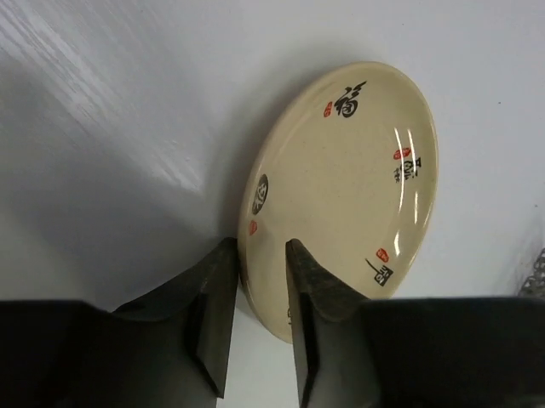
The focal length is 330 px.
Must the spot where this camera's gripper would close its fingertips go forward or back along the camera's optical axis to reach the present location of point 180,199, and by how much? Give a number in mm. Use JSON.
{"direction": "back", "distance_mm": 21}

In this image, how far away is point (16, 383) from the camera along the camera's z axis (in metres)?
0.030

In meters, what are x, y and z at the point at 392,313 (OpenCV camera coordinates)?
(0.012, 0.011, 0.033)

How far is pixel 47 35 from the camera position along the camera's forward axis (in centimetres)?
9.2

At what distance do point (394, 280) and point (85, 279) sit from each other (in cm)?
17.7

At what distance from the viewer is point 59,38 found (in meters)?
0.094

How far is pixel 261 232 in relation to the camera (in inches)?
5.85

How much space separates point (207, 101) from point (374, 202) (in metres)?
0.114

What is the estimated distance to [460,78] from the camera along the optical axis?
0.237 metres

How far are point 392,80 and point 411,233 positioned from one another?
0.102 metres

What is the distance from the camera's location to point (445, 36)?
213mm

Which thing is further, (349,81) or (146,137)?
(349,81)

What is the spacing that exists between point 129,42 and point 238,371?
156mm

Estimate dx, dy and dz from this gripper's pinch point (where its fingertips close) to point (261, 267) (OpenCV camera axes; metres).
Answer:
(0.000, 0.011, 0.003)

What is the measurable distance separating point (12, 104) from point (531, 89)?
0.417 meters

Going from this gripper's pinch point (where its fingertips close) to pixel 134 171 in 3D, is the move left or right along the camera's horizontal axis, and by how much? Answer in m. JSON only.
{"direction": "left", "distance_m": 0.043}

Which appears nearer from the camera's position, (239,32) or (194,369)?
(194,369)

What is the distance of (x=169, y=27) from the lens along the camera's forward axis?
0.111 m

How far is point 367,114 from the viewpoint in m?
0.165

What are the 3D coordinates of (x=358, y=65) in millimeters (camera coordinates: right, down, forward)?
(35, -61, 141)

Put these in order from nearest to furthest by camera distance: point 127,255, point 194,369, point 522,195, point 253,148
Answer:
point 194,369 → point 127,255 → point 253,148 → point 522,195

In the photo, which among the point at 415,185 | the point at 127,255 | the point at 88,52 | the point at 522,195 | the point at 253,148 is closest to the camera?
the point at 88,52

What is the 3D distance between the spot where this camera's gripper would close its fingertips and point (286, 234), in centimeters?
1.6

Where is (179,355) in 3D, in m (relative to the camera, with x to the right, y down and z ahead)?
(-0.018, 0.028, 0.062)

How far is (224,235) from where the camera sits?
0.477 ft

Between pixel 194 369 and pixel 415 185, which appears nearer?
pixel 194 369

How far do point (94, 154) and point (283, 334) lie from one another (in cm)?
12.0
